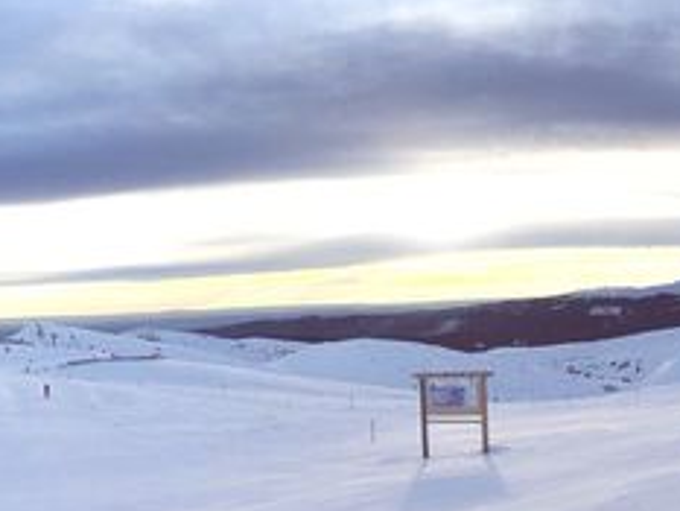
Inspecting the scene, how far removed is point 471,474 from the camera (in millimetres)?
24280

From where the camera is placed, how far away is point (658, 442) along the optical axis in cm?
2464

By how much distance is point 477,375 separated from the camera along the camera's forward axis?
2930 centimetres

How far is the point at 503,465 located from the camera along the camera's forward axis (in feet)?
82.1

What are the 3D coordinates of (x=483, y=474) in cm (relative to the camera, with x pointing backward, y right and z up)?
(-2407, 250, -408)

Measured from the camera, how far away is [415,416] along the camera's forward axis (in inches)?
1819

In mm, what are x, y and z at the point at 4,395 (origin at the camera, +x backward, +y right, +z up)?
(-54594, -15368, -6630)

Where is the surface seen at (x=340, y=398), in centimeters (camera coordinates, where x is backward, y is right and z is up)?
(-6346, -19, -727)

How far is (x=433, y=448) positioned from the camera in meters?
30.6

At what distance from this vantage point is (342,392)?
69.5 metres

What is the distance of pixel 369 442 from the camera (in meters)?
35.3

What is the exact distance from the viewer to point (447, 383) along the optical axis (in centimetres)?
2946
